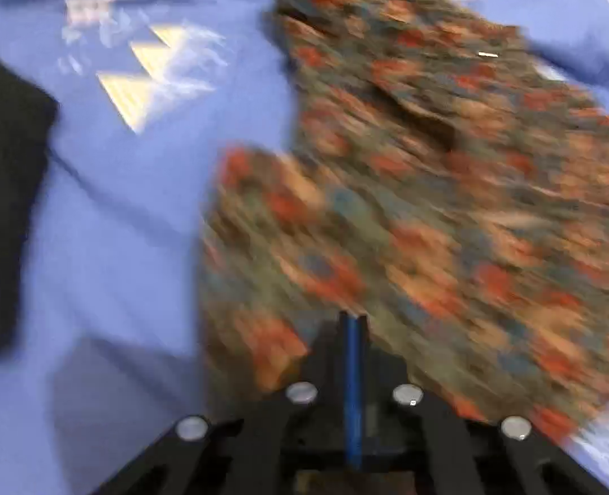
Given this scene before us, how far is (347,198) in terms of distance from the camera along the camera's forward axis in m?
0.175

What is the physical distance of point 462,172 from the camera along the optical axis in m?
0.195

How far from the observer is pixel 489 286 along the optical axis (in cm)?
17.3

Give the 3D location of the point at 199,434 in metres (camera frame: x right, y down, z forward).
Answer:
(-0.025, 0.042, 0.070)

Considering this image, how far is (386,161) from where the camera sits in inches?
7.33

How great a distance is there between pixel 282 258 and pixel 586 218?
0.835ft

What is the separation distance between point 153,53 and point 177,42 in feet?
0.080

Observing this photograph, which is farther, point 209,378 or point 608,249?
point 608,249

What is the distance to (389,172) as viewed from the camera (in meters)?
0.186

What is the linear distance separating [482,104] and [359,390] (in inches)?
9.30

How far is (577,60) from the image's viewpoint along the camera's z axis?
37.6cm

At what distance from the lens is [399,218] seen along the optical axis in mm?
177

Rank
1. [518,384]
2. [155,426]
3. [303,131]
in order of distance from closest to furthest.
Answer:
[155,426] < [518,384] < [303,131]

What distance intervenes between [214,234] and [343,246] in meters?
0.061

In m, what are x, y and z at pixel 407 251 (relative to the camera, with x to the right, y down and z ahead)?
(0.051, 0.002, 0.169)

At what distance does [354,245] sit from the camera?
16.4cm

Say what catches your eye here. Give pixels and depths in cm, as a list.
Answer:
- blue bedsheet (117, 253): 15.9 cm

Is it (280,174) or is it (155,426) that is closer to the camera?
(155,426)
